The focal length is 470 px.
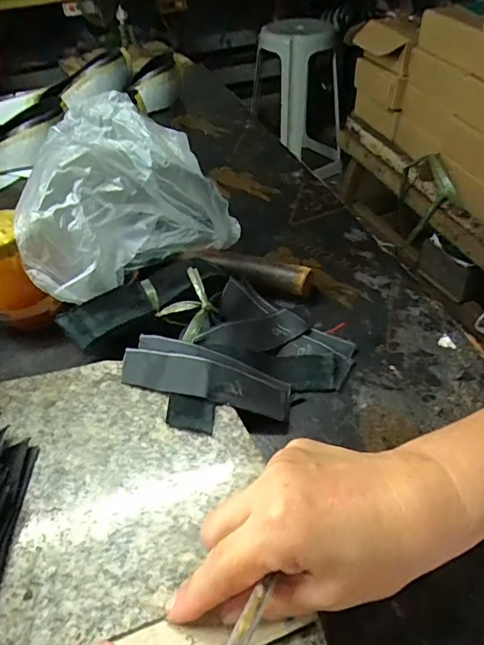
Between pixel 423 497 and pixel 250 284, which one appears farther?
pixel 250 284

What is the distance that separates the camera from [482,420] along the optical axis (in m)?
0.25

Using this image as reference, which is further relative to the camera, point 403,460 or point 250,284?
point 250,284

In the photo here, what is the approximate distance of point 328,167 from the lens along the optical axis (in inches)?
88.17

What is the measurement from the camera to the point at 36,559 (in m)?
0.26

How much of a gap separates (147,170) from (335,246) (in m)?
0.21

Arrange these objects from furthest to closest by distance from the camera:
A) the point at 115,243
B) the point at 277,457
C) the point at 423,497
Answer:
the point at 115,243 > the point at 277,457 > the point at 423,497

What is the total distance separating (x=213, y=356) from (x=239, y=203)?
264mm

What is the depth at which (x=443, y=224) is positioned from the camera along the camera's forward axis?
1059 millimetres

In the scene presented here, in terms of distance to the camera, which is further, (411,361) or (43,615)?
(411,361)

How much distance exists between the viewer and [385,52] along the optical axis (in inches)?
44.95

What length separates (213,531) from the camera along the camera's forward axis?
229mm

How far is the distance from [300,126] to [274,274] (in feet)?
6.78

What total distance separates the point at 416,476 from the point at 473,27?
103.2 cm

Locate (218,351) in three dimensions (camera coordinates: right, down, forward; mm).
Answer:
(-18, 21, 347)

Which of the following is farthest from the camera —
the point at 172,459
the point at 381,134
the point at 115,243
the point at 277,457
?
the point at 381,134

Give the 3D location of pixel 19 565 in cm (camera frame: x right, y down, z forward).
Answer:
(-12.1, 13.2, 25.5)

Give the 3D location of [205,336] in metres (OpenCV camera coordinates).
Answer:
(-0.028, 0.011, 0.354)

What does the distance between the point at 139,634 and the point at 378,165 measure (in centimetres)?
125.1

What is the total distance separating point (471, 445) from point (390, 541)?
0.224 feet

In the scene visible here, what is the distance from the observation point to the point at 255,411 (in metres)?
0.32

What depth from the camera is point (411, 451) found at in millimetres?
233

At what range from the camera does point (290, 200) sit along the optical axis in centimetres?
55.1
